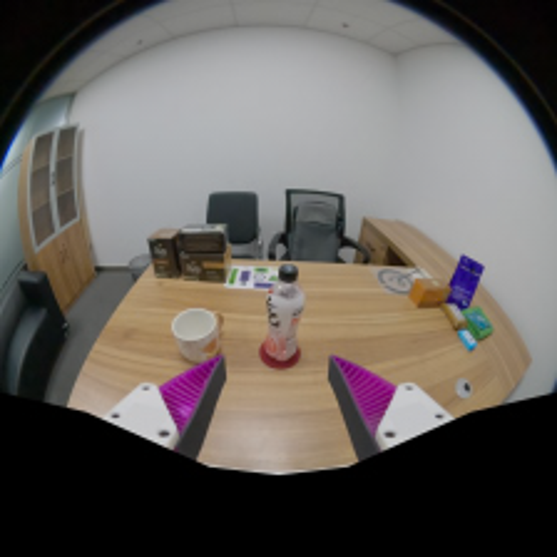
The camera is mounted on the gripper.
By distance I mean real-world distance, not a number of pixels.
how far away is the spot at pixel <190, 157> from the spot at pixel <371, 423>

1934 millimetres

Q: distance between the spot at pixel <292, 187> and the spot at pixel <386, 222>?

808 millimetres

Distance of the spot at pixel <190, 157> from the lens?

1494 millimetres

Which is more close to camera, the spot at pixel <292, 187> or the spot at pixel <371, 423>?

the spot at pixel <371, 423>

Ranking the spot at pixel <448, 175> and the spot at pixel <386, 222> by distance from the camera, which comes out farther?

the spot at pixel <386, 222>

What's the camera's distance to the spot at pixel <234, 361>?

429 millimetres

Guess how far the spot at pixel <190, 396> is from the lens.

97 millimetres

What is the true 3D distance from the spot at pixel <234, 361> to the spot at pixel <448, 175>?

1606 millimetres

